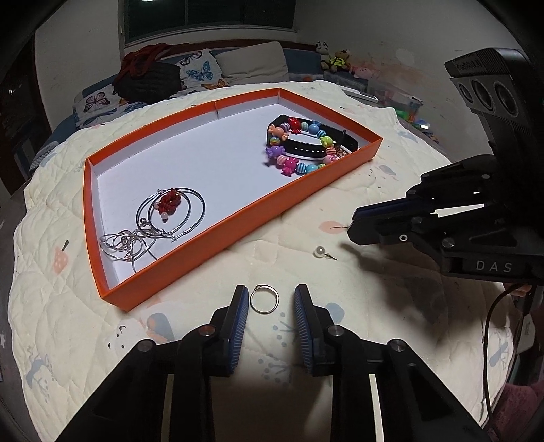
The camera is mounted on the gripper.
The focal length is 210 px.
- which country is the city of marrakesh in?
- marrakesh is in morocco.
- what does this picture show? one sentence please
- black robotic grippers are reaching toward small pieces of jewelry on a patterned cloth, next to an orange and white tray with bracelets in it.
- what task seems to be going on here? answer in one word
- tidying
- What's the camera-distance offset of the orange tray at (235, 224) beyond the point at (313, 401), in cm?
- The depth gap between the point at (313, 401) and the farther orange tray at (235, 224) is 4.2 cm.
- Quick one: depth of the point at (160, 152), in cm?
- The range from the camera to the point at (160, 152) is 20.1 cm.
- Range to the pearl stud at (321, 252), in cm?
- The z-distance from the camera to the pearl stud at (321, 252) is 14.4 cm.
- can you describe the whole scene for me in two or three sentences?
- an orange-rimmed tray with a white inside sits on a pale patterned cloth, holding wire-like bangles and some colorful beaded bracelets. a small silver ring-shaped piece and a small stud-like piece lie on the cloth in front of it, with black gripper fingers reaching in from the bottom and another black gripper on the right. cushions, a dark chair and some toys are in the background.
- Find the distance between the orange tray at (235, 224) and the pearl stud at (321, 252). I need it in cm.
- The Euclidean distance from the orange tray at (235, 224) to the pearl stud at (321, 252) measures 6.3 cm.
